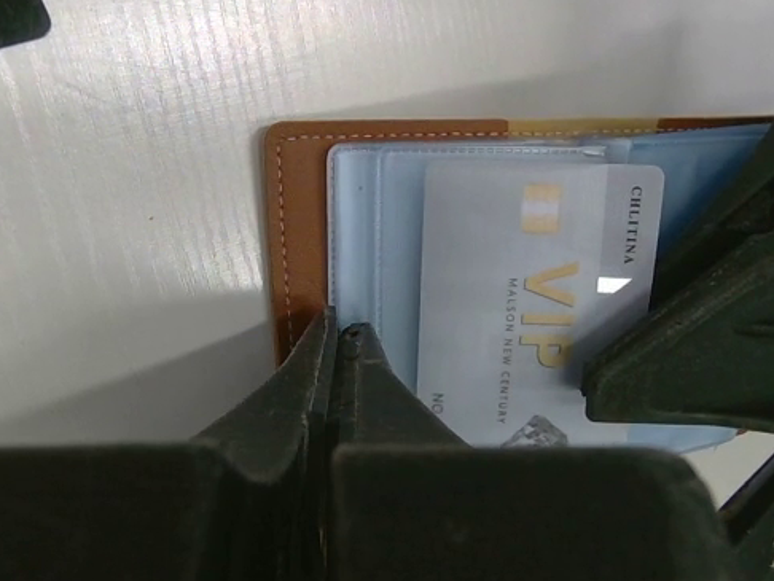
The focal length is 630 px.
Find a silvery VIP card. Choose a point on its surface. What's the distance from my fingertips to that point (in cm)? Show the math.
Where the fingertips would meet: at (350, 338), depth ≈ 14.9 cm
Silvery VIP card: at (537, 252), depth ≈ 14.1 cm
Forward = object depth - fingertip depth = 14.1 - 14.9 = -0.8 cm
Right of the fingertips ≈ 4.3 cm
Down from the fingertips ≈ -2.0 cm
Total distance = √(forward² + right² + down²) = √((-0.8)² + 4.3² + (-2.0)²) = 4.8 cm
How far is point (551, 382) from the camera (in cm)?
14.9
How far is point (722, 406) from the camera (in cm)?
13.8
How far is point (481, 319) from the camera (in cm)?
14.6
